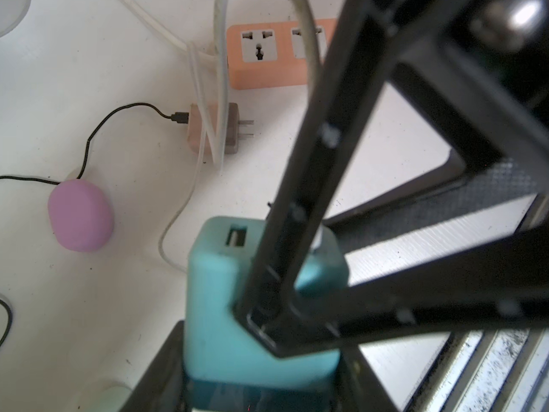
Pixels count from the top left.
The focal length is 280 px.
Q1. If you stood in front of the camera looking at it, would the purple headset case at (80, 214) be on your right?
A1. Yes.

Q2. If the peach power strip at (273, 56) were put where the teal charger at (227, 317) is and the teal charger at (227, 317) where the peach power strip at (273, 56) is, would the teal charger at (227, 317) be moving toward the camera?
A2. No.

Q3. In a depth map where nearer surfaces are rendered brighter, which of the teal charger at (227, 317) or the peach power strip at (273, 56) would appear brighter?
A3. The teal charger.

